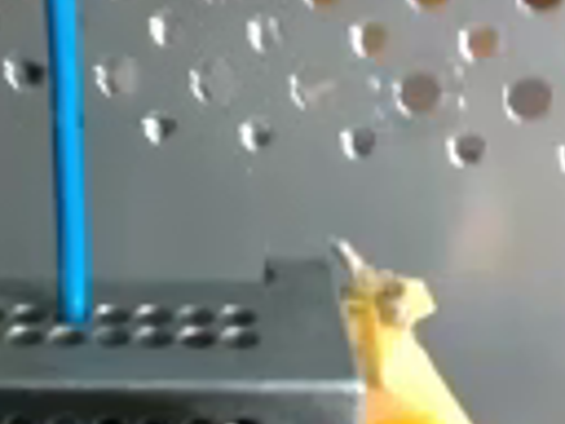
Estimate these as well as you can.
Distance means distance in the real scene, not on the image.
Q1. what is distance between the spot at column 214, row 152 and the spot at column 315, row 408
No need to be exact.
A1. approximately 6 inches

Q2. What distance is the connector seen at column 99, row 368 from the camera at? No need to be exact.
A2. approximately 4 inches

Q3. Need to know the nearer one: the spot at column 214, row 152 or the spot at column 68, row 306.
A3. the spot at column 68, row 306

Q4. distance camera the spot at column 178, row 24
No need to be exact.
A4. approximately 11 inches

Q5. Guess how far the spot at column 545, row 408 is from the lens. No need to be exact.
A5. approximately 10 inches

